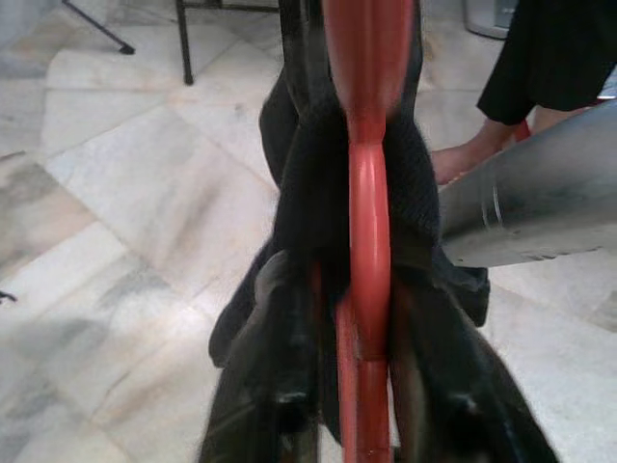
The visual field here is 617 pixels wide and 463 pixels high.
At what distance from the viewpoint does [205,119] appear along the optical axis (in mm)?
1001

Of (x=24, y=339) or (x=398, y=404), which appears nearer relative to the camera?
(x=398, y=404)

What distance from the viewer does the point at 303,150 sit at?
0.317 feet

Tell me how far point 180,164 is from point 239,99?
238 mm

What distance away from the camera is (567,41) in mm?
577

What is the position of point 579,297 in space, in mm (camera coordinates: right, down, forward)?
(592, 144, 864)

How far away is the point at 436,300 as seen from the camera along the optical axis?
72 mm

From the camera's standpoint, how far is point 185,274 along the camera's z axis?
32.97 inches

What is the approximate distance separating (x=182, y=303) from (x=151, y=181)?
313 millimetres

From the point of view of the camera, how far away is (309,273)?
80 mm

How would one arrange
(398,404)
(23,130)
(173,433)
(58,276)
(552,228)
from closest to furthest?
(398,404) < (552,228) < (173,433) < (58,276) < (23,130)

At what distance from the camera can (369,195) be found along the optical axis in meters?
0.08

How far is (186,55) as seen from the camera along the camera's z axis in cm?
102.4

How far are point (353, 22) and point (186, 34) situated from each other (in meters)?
1.11

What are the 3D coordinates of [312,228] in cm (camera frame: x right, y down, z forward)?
(0.0, -0.1, 10.3)

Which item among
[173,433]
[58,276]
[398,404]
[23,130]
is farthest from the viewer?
[23,130]

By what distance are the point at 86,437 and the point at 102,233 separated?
40.9 cm

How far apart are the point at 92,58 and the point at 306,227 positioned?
4.079ft

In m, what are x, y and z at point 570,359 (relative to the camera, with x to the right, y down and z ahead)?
(0.538, 0.264, 0.814)

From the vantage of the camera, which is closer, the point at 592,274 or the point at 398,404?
the point at 398,404

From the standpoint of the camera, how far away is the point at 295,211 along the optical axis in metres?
0.10

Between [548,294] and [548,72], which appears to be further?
[548,294]

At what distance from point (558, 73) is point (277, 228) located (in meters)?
0.69
